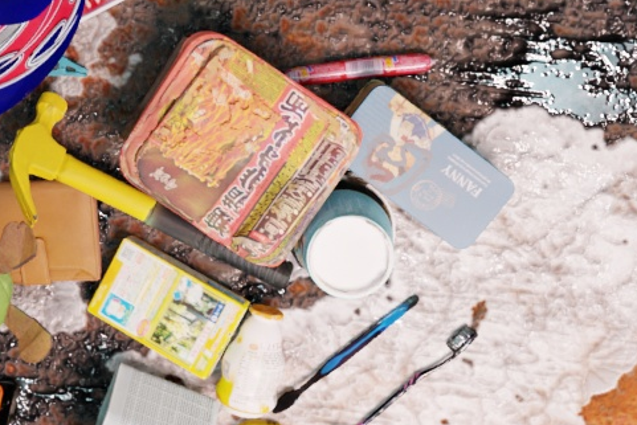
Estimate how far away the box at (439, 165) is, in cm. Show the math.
Edges: (346, 111), (490, 222)
True span ≈ 17.4 cm
Span in the image = √((490 - 346)² + (222 - 111)²) = 182 px
Focal length ≈ 1220 px
Depth = focal length × true span / span in the image = 1220 × 17.4 / 182 = 116.6 cm
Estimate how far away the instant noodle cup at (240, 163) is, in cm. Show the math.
Edges: (152, 92), (321, 204)
True span ≈ 18.9 cm
Span in the image = √((321 - 152)² + (204 - 92)²) = 203 px
Depth = focal length × true span / span in the image = 1220 × 18.9 / 203 = 113.6 cm
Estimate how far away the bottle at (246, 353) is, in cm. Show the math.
Edges: (264, 304), (242, 416)
True span ≈ 11.4 cm
Span in the image = √((264 - 242)² + (416 - 304)²) = 114 px
Depth = focal length × true span / span in the image = 1220 × 11.4 / 114 = 122.0 cm
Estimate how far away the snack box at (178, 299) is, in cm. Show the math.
Edges: (105, 271), (230, 341)
True span ≈ 14.3 cm
Span in the image = √((230 - 105)² + (341 - 271)²) = 143 px
Depth = focal length × true span / span in the image = 1220 × 14.3 / 143 = 122.0 cm
